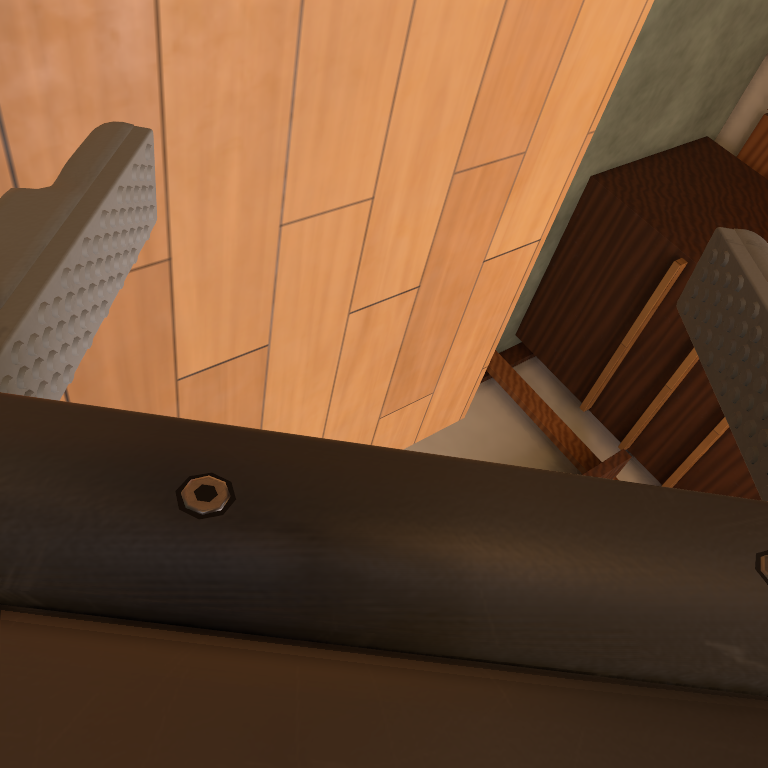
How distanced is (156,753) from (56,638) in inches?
0.43

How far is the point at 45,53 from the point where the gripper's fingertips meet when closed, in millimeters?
464

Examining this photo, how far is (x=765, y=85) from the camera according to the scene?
3151 millimetres

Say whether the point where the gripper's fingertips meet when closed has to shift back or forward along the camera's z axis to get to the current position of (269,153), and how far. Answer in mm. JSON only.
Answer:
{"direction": "forward", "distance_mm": 532}

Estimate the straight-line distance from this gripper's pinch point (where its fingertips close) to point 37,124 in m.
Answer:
0.49

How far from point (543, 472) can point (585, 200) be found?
10.318ft

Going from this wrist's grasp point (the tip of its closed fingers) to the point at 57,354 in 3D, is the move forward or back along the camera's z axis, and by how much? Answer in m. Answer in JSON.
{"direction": "back", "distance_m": 0.045}

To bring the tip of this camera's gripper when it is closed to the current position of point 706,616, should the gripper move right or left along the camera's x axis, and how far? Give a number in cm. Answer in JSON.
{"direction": "right", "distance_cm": 1.6}

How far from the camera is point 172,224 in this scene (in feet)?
2.21

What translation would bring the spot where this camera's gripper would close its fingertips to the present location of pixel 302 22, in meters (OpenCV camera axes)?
(-0.076, -0.262, 0.452)

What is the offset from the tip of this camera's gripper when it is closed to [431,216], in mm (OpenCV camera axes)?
(49, -175, 764)

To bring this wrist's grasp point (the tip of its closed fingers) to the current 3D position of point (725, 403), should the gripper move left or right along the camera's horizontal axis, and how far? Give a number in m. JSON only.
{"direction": "right", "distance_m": 0.052}

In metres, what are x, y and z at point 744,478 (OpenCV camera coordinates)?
(1.411, 0.370, 2.886)

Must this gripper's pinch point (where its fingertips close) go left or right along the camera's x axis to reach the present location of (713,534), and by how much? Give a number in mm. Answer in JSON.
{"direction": "right", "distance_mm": 20}

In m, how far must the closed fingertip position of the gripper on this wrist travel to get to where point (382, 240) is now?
0.75

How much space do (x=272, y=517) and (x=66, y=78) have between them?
0.55 meters

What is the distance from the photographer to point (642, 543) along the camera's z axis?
6.5cm

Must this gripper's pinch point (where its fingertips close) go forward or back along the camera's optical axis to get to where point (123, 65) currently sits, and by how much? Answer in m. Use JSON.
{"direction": "forward", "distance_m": 0.388}

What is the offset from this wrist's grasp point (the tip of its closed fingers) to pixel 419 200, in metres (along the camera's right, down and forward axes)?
(0.032, -0.185, 0.725)

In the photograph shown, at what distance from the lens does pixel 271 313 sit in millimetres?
860
